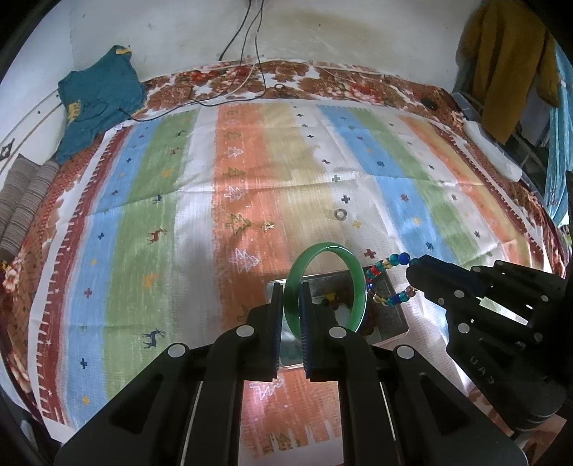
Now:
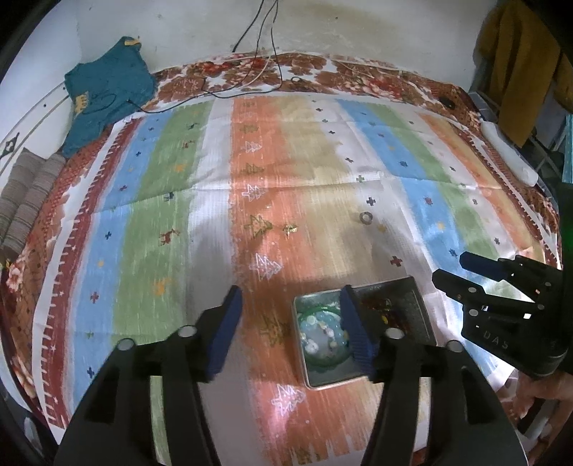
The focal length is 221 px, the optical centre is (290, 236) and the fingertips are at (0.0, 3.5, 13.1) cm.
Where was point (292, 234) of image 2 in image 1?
[270, 231]
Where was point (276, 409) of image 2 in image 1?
[254, 392]
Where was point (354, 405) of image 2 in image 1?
[331, 391]
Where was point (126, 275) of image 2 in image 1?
[117, 272]
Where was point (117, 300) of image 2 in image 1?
[109, 295]
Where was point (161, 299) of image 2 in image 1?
[149, 292]
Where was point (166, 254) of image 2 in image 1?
[154, 251]
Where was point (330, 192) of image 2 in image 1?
[306, 192]
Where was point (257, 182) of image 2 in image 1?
[238, 184]
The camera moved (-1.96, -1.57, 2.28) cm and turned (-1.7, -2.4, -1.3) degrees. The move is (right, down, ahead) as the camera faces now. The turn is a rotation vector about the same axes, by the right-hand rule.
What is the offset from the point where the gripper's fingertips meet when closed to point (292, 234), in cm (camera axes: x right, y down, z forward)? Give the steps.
Match in image 1: (270, 231)
Lens distortion: small
Corrected for the turn = (270, 231) rotated by (1.7, 2.4, 1.3) degrees = (279, 224)
Shift in x = 279 - 292 = -13 px
Pixels from centre = 279 - 290 = -11 px
Depth = (focal length * move right - pixels from centre * move ahead) / shift = (221 * (-1.96) - (-11) * 2.28) / (-13) = (-433.16 - (-25.08)) / (-13) = -408.08 / (-13) = 31.4 cm
Right of the camera = (x - centre x) * depth / focal length = (292 - 290) * 31.4 / 221 = 0.3 cm
Down from the camera = (y - centre y) * depth / focal length = (234 - 236) * 31.4 / 221 = -0.3 cm
From the fingertips = (right, down, depth) - fingertips = (0.3, -0.3, 31.4) - (0.0, 3.5, 13.1) = (0.3, -3.8, 18.3) cm
If I closed now, would that point be between the fingertips? no
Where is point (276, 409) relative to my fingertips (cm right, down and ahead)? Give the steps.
Match in image 1: (254, 392)
Lens distortion: too large to triangulate
Depth ≈ 17.9 cm
Right of the camera ≈ -1.5 cm
Down from the camera ≈ 18.1 cm
From the fingertips = (right, down, depth) - fingertips = (-1.5, 18.1, 17.9) - (0.0, 3.5, 13.1) = (-1.5, 14.6, 4.8) cm
If I closed now, would that point be between the fingertips? no
